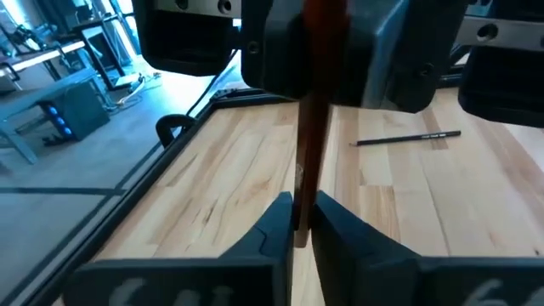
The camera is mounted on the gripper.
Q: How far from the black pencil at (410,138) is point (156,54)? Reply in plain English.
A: As the crow flies, point (156,54) to the black pencil at (410,138) is 17.1 inches.
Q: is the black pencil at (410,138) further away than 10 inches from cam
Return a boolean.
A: true
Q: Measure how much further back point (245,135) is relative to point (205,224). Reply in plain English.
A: Along the optical axis, point (245,135) lies beyond point (205,224) by 7.6 inches.
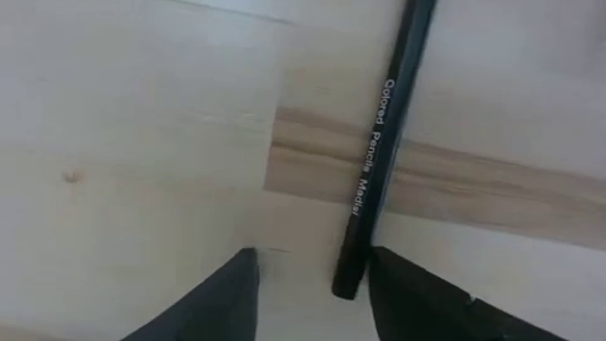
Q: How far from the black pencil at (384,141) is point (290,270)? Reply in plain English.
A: As the crow flies, point (290,270) to the black pencil at (384,141) is 1.7 inches.
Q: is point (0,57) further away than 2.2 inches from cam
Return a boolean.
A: true
